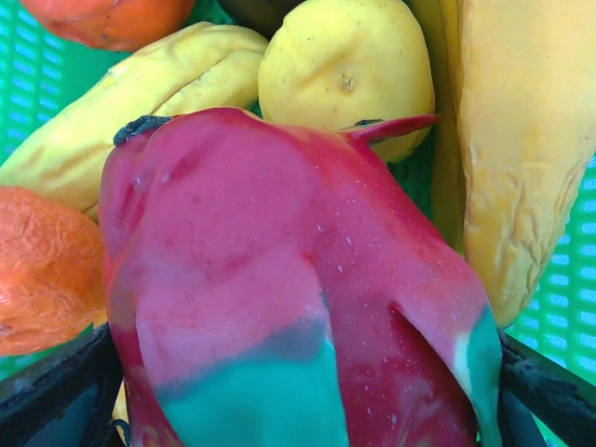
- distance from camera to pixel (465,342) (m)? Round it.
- 0.07 m.
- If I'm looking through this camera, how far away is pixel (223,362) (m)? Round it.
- 0.07 m.
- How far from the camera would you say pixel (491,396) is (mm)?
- 79 mm.
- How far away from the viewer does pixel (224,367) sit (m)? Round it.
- 0.07 m.
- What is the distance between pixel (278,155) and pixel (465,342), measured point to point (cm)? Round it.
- 5 cm.
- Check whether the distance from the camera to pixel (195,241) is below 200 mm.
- Yes.
